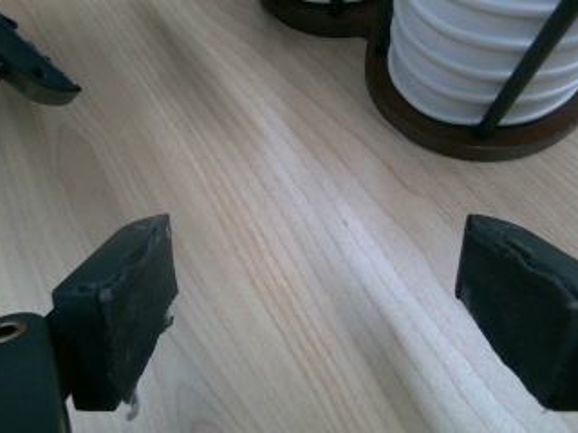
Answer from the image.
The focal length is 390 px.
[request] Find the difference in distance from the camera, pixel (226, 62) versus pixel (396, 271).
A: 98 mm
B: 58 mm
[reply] B
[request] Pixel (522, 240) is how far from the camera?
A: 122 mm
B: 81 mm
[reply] B
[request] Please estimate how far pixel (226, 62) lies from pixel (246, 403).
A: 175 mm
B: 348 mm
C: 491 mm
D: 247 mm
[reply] A
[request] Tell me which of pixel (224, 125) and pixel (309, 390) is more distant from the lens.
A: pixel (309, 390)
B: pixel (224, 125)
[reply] B
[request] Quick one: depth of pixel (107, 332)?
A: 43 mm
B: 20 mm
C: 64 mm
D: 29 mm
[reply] C
